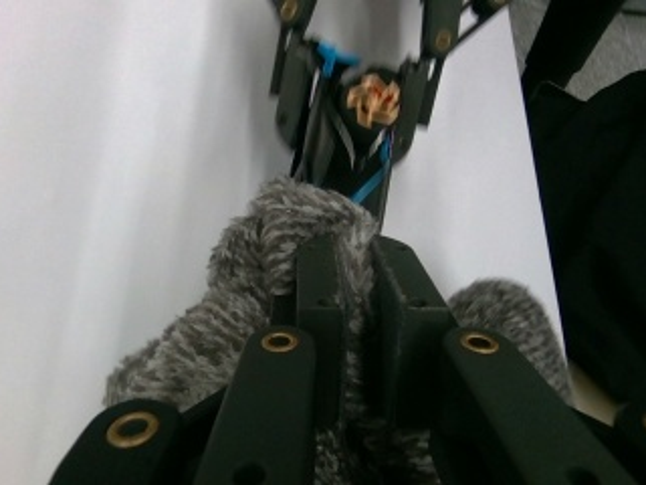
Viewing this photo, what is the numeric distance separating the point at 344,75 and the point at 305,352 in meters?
0.10

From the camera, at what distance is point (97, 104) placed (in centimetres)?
20.4

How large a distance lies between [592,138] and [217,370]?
1.122 feet

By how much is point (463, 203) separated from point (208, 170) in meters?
0.12

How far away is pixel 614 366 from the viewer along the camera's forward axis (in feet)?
0.86

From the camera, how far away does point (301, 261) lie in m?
0.09

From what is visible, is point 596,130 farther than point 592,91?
No

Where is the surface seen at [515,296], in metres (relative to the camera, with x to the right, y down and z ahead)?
(0.050, 0.014, 0.113)

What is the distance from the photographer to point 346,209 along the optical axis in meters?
0.10

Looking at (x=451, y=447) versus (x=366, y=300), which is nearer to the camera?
(x=451, y=447)

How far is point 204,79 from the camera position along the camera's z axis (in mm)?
213

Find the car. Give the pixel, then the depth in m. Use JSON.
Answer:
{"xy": [360, 126], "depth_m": 0.130}

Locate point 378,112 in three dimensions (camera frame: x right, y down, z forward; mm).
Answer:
(17, -40, 136)

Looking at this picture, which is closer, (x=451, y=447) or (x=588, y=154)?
(x=451, y=447)

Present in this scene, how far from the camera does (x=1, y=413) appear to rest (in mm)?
161

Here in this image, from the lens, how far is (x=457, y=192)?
0.20 m

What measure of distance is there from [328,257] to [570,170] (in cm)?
28.7

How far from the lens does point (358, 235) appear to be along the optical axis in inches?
3.92
